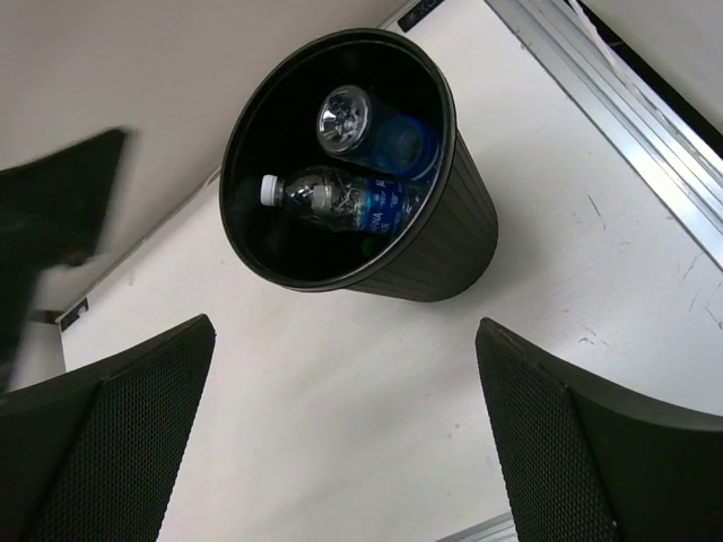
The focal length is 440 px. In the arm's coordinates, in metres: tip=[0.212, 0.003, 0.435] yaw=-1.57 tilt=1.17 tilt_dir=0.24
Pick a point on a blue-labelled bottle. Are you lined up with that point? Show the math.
Blue-labelled bottle: pixel (384, 136)
Where the gripper would land if lowered straight down: (538, 362)
Error right in the picture ≈ -0.075 m
Error up in the picture ≈ 0.187 m
Picture right, in the arm's axes = (cos(yaw), sin(yaw)) = (cos(-1.57), sin(-1.57)) = (0.001, -1.000)
Picture up, in the arm's axes = (-sin(yaw), cos(yaw)) = (1.000, 0.001)
Move = error right × picture right + error up × picture up = -0.075 × (0.001, -1.000) + 0.187 × (1.000, 0.001) = (0.187, 0.075) m
Goal = tip + move = (0.212, 0.003) + (0.187, 0.075) = (0.399, 0.078) m
Length of the move = √(0.187² + 0.075²) = 0.201 m
Lined up (within 0.02 m)? 0.201 ≥ 0.02, so no
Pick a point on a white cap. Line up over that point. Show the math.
White cap: pixel (269, 190)
Where the gripper would land if lowered straight down: (538, 362)
Error right in the picture ≈ -0.212 m
Error up in the picture ≈ 0.169 m
Picture right, in the arm's axes = (cos(yaw), sin(yaw)) = (cos(-1.57), sin(-1.57)) = (0.001, -1.000)
Picture up, in the arm's axes = (-sin(yaw), cos(yaw)) = (1.000, 0.001)
Move = error right × picture right + error up × picture up = -0.212 × (0.001, -1.000) + 0.169 × (1.000, 0.001) = (0.169, 0.212) m
Goal = tip + move = (0.212, 0.003) + (0.169, 0.212) = (0.381, 0.215) m
Length of the move = √(0.169² + 0.212²) = 0.271 m
Lined up already (within 0.02 m)? 0.271 ≥ 0.02, so no
